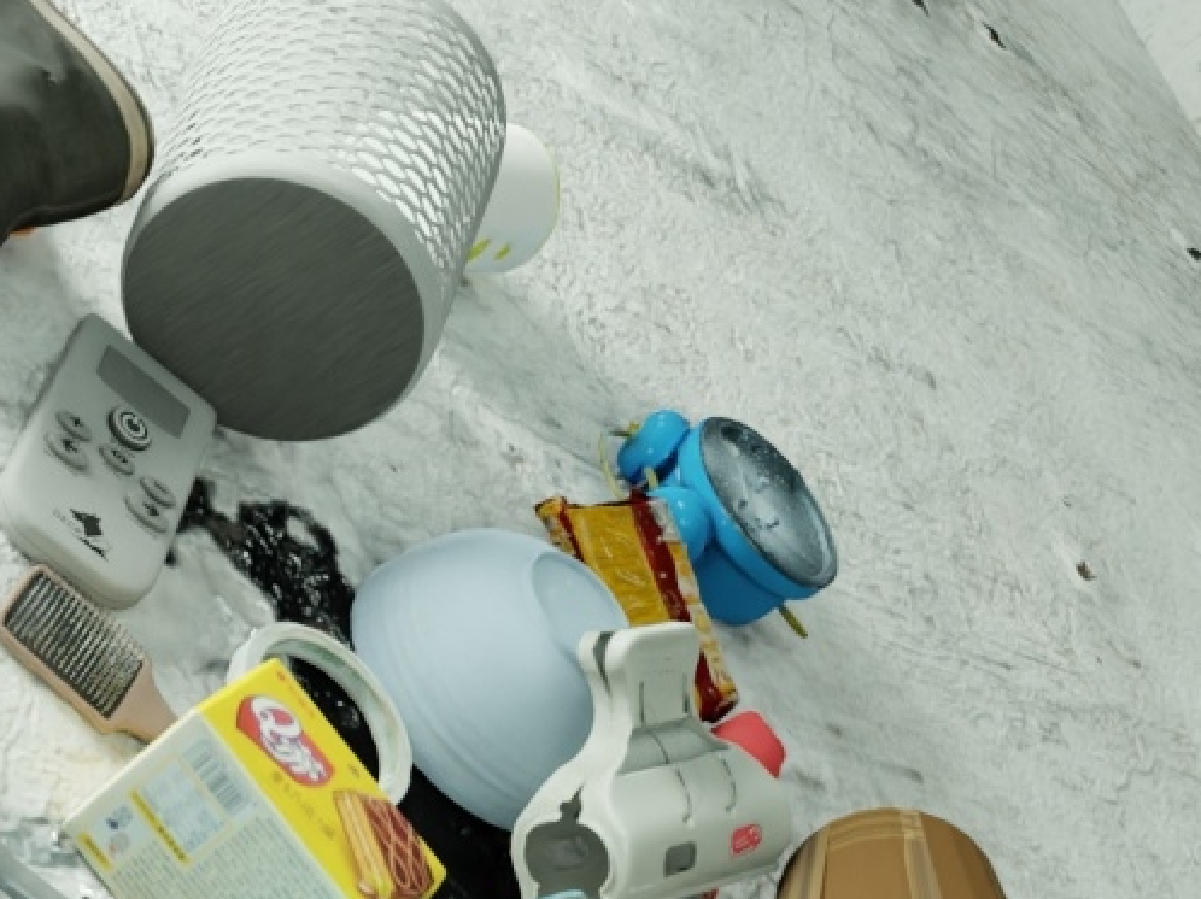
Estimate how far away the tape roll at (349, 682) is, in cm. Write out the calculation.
Edges: (236, 648), (413, 773)
Physical size ≈ 9.1 cm
Apparent size = √((413 - 236)² + (773 - 648)²) = 217 px
Focal length ≈ 2210 px
Depth = focal length · physical size / apparent size = 2210 · 9.1 / 217 = 92.7 cm
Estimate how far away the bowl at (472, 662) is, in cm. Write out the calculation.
Edges: (374, 570), (580, 749)
Physical size ≈ 12.5 cm
Apparent size = √((580 - 374)² + (749 - 570)²) = 273 px
Depth = focal length · physical size / apparent size = 2210 · 12.5 / 273 = 101.2 cm
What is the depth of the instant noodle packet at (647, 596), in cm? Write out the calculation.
Edges: (553, 496), (733, 710)
Physical size ≈ 14.3 cm
Apparent size = √((733 - 553)² + (710 - 496)²) = 280 px
Depth = focal length · physical size / apparent size = 2210 · 14.3 / 280 = 112.9 cm
